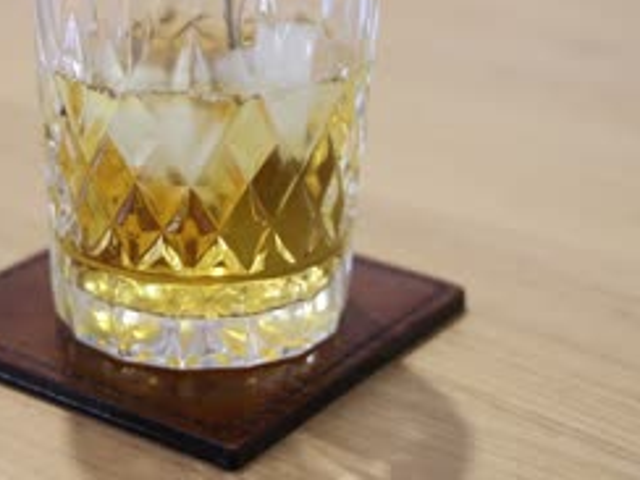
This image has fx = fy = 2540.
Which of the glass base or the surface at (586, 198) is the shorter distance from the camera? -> The glass base
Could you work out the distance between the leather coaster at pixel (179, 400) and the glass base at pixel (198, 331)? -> 1.8cm
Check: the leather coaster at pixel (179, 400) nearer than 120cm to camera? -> Yes
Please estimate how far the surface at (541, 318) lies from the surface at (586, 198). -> 9.1cm
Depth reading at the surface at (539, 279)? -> 65.5cm
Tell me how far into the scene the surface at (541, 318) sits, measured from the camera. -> 63.0cm
